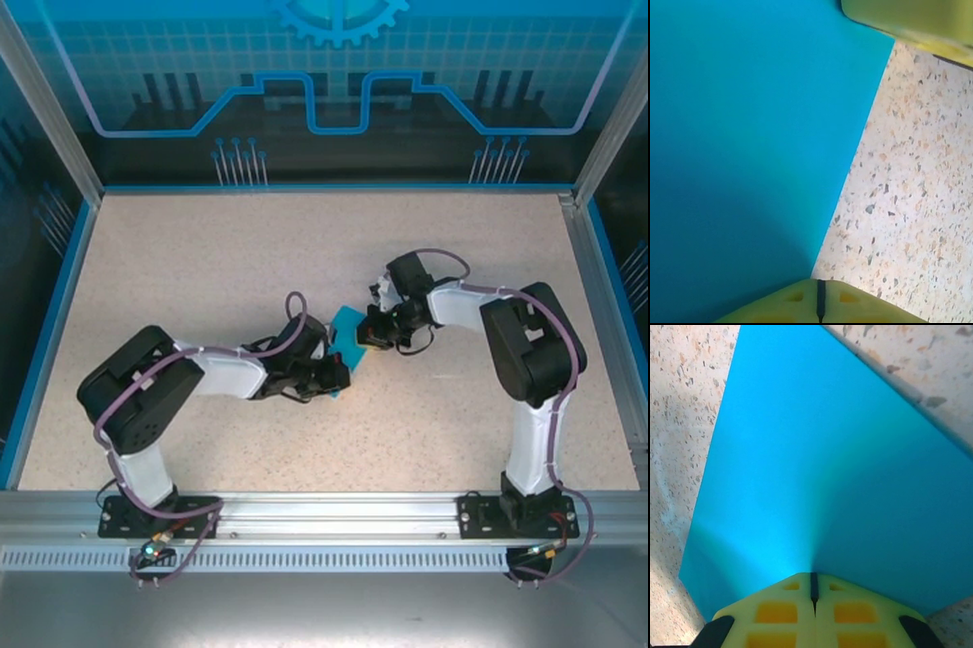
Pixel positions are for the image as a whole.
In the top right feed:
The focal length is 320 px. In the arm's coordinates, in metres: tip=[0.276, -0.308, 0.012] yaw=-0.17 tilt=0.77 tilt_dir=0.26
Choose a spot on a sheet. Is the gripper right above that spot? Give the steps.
Sheet: at (677, 149)
Where the gripper would land: (812, 293)
Offset right in the picture: about -0.035 m
Offset up in the picture: about 0.045 m
Picture right, in the arm's axes = (cos(yaw), sin(yaw)) = (cos(-0.17), sin(-0.17)) = (0.986, -0.169)
Picture up, in the arm's axes = (-sin(yaw), cos(yaw)) = (0.169, 0.986)
Move = offset right * picture right + offset up * picture up = -0.035 * (0.986, -0.169) + 0.045 * (0.169, 0.986) = (-0.027, 0.050) m
New position = tip + move = (0.276, -0.308) + (-0.027, 0.050) = (0.249, -0.258) m
Length of the move = sqrt((-0.027)^2 + 0.050^2) = 0.057 m
Lined up (within 0.02 m)? 0.057 >= 0.02, so no
